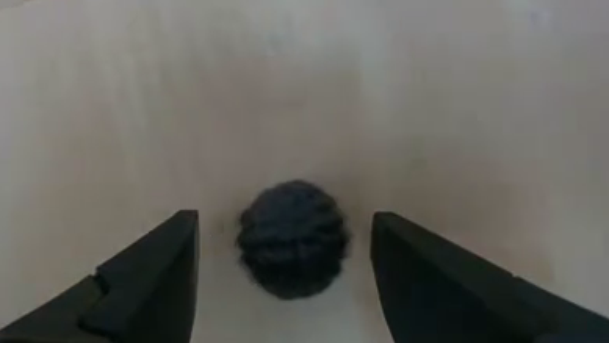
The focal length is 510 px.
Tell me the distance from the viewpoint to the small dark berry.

102mm.

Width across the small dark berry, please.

22mm.

